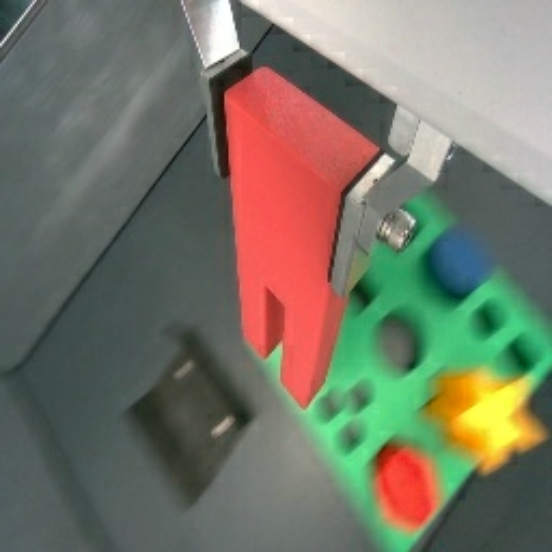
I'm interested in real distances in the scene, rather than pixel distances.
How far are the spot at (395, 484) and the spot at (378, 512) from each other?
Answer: 6.0 centimeters
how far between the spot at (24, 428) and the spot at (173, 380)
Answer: 22.1 centimeters
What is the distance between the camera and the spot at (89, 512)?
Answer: 44.0 centimeters
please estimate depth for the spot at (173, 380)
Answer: 44.3 centimeters
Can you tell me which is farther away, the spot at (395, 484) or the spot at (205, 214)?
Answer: the spot at (205, 214)
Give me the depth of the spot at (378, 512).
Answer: 33.6 centimeters
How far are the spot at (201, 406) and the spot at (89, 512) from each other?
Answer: 18.6 centimeters
